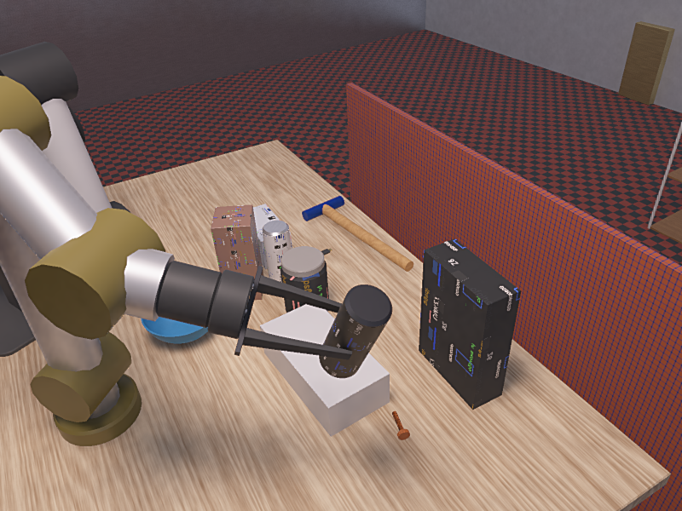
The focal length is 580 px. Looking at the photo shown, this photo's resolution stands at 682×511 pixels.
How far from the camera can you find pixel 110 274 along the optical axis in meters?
0.581

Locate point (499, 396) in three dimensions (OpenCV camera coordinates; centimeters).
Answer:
(25.7, 22.9, 93.7)

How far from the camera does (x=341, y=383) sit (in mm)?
884

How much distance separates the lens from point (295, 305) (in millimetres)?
1075

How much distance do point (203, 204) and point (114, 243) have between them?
34.86 inches

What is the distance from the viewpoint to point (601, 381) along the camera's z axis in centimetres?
124.5

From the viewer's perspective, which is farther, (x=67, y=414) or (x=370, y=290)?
(x=67, y=414)

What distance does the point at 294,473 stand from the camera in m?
0.841

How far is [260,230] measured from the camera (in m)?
1.231

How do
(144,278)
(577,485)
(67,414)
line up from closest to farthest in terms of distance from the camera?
1. (144,278)
2. (577,485)
3. (67,414)

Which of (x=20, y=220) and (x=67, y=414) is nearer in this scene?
(x=20, y=220)

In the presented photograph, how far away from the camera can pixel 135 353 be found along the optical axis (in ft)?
3.458

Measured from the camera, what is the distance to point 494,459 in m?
0.846

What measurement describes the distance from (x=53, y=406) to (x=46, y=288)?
36.6 centimetres

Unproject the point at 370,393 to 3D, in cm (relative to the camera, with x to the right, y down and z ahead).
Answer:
(4.6, 21.3, 89.2)

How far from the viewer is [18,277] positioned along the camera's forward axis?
726mm

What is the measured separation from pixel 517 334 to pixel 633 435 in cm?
34.4

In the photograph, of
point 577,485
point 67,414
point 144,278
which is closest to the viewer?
point 144,278

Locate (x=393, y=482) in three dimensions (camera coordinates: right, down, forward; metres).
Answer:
(0.075, 0.324, 0.823)

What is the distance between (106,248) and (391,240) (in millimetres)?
799

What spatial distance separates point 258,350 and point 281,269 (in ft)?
0.501

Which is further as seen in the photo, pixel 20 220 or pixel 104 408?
pixel 104 408

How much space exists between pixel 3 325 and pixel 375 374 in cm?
74.0
